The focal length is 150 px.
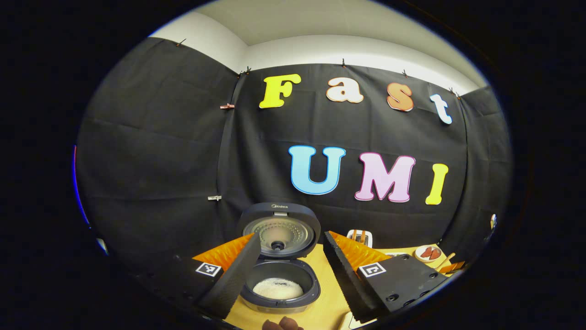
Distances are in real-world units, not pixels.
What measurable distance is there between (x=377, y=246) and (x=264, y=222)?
0.833 m

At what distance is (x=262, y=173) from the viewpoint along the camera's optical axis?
92.3 centimetres

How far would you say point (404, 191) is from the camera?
674 millimetres

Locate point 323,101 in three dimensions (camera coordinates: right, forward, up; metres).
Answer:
(0.189, 0.826, 0.481)

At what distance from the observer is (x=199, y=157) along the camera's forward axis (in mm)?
794

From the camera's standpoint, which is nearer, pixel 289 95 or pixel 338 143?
pixel 338 143

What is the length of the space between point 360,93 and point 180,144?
1.151 m

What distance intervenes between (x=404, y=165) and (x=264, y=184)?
2.863 feet

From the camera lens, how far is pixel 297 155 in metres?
0.869

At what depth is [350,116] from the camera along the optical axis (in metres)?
0.778

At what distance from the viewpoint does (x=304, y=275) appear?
336mm

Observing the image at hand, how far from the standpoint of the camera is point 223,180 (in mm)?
953

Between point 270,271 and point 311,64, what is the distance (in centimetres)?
137.3

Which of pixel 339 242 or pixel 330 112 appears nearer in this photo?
pixel 339 242

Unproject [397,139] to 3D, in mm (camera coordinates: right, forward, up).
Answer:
(611, 688, 193)

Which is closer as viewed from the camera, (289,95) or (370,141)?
(370,141)

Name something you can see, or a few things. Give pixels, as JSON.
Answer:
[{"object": "rice cooker", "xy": [279, 293]}]

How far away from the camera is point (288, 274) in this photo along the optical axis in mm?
360
